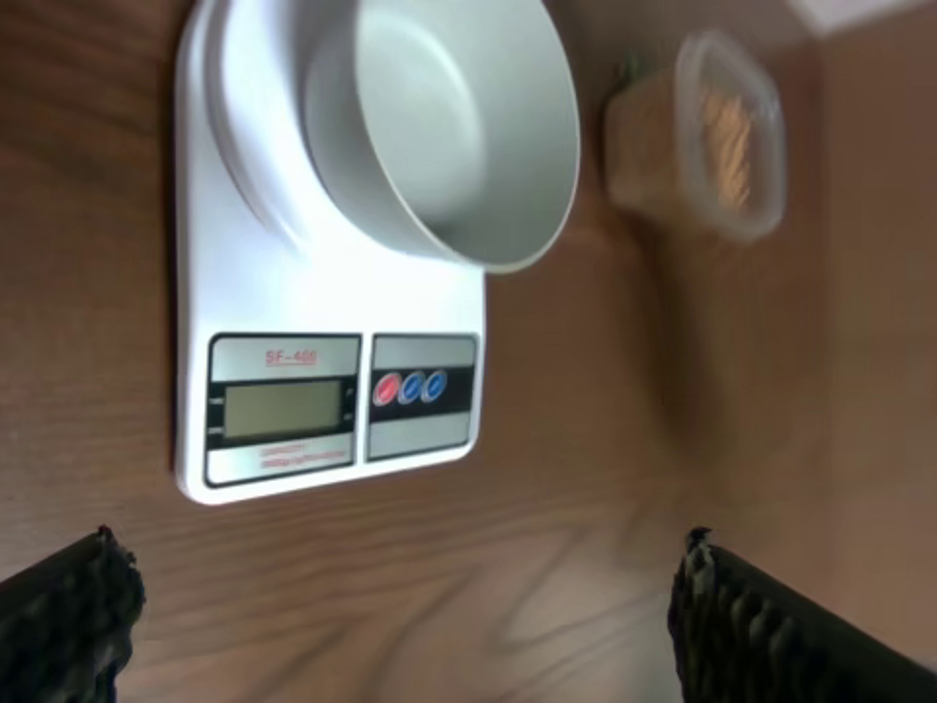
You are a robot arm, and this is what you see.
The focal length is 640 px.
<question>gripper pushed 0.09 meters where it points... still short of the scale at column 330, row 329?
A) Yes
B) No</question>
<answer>A</answer>
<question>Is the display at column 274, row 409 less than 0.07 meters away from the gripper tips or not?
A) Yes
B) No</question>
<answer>B</answer>
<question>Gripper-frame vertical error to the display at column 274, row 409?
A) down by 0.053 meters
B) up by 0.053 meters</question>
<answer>A</answer>
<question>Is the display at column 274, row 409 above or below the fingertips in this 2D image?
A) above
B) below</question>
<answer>A</answer>
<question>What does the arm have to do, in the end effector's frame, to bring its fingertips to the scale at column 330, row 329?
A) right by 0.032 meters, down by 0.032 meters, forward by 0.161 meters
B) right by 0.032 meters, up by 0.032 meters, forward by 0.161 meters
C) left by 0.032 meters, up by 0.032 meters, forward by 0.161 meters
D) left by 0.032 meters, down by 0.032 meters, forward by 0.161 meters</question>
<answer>D</answer>
